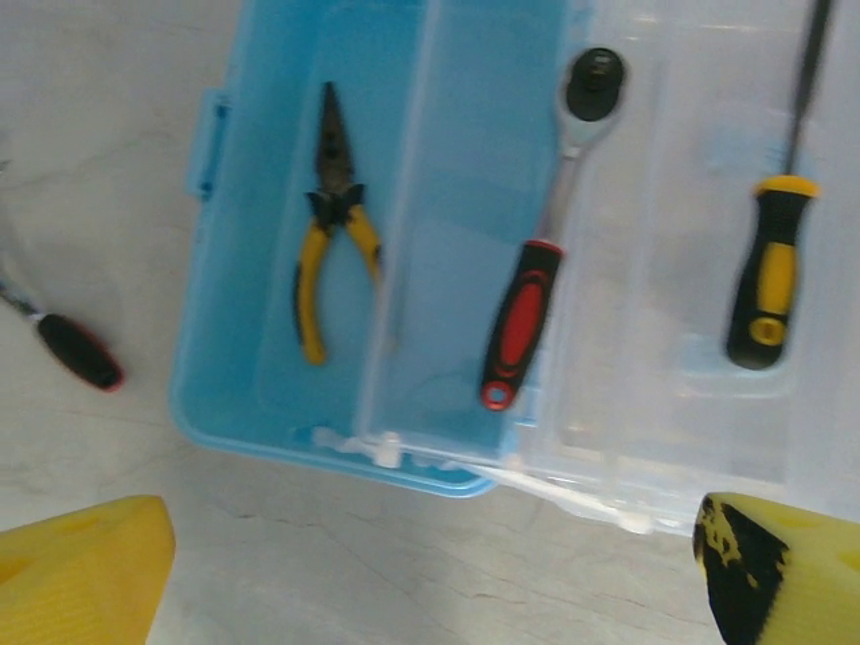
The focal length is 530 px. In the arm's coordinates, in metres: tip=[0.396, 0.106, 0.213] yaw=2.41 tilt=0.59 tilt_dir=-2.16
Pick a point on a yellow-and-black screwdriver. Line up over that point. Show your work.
Yellow-and-black screwdriver: at (759, 323)
Spot straight below the gripper: (457, 454)
Error right in the picture: about 0.094 m
Error up in the picture: about 0.043 m
Picture right, in the arm's axes = (cos(yaw), sin(yaw)) = (cos(2.41), sin(2.41)) = (-0.744, 0.668)
Picture up, in the arm's axes = (-sin(yaw), cos(yaw)) = (-0.668, -0.744)
Move = error right * picture right + error up * picture up = 0.094 * (-0.744, 0.668) + 0.043 * (-0.668, -0.744) = (-0.099, 0.031) m
Goal = tip + move = (0.396, 0.106) + (-0.099, 0.031) = (0.297, 0.137) m
Distance to move = sqrt((-0.099)^2 + 0.031^2) = 0.104 m
Lined up before moving (within 0.02 m)? 0.104 >= 0.02, so no
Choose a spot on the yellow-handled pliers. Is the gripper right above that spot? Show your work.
Yellow-handled pliers: at (339, 200)
Spot straight below the gripper: (457, 454)
Error right in the picture: about -0.067 m
Error up in the picture: about 0.128 m
Picture right, in the arm's axes = (cos(yaw), sin(yaw)) = (cos(2.41), sin(2.41)) = (-0.744, 0.668)
Picture up, in the arm's axes = (-sin(yaw), cos(yaw)) = (-0.668, -0.744)
Move = error right * picture right + error up * picture up = -0.067 * (-0.744, 0.668) + 0.128 * (-0.668, -0.744) = (-0.036, -0.140) m
Goal = tip + move = (0.396, 0.106) + (-0.036, -0.140) = (0.360, -0.034) m
Distance to move = sqrt((-0.036)^2 + (-0.140)^2) = 0.145 m
Lined up (within 0.02 m)? 0.145 >= 0.02, so no
